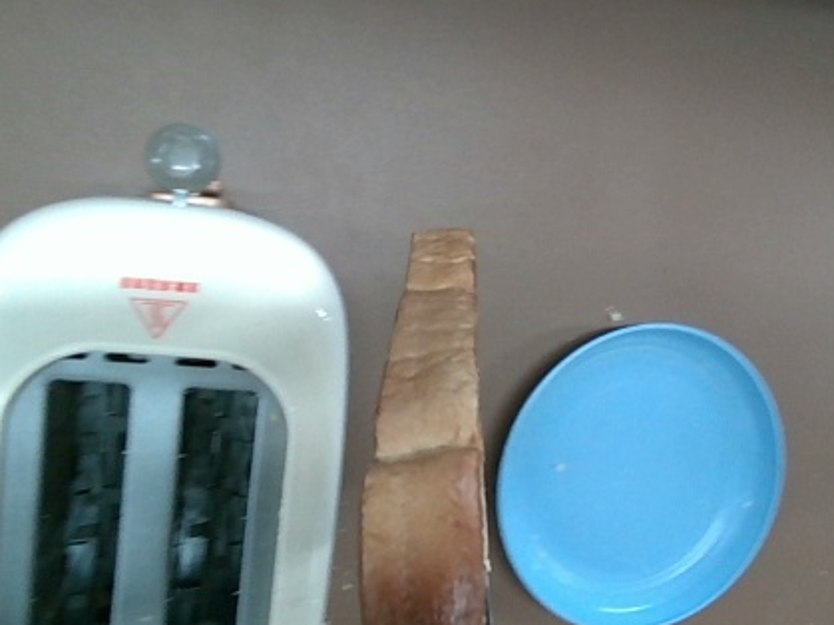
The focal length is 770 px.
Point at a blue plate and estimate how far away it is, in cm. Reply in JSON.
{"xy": [639, 488], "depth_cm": 50.0}
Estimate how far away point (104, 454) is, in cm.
26.0
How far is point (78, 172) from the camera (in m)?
0.382
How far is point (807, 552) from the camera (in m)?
0.558
